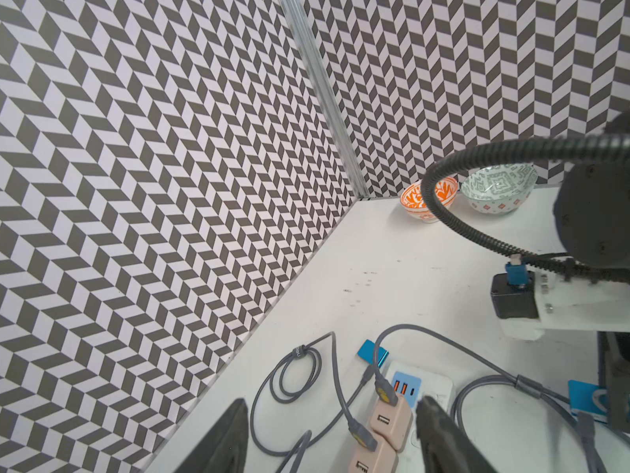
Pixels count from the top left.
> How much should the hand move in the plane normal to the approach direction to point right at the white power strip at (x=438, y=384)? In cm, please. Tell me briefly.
It's 14 centimetres right and 18 centimetres down.
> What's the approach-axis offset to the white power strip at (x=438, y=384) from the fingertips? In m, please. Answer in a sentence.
The white power strip at (x=438, y=384) lies ahead of the gripper tips, along the gripper axis, by 0.15 metres.
